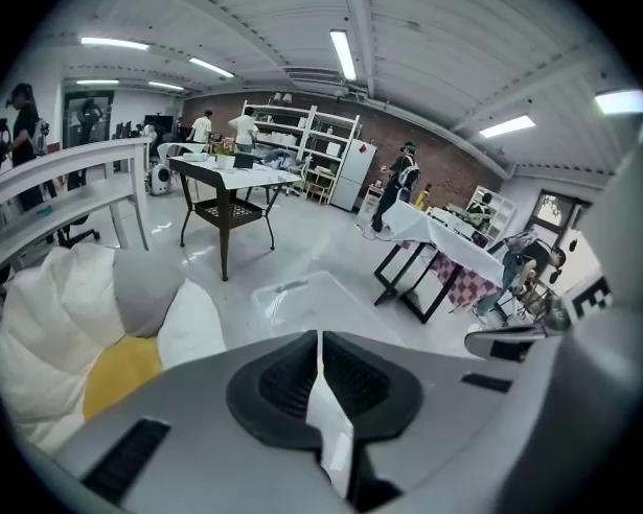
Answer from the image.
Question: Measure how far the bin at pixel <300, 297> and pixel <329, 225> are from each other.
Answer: Approx. 179.7 cm.

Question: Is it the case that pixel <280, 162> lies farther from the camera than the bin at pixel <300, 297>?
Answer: Yes.

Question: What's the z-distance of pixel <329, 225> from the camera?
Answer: Approx. 244.5 cm.

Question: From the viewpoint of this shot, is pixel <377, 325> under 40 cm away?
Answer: No.

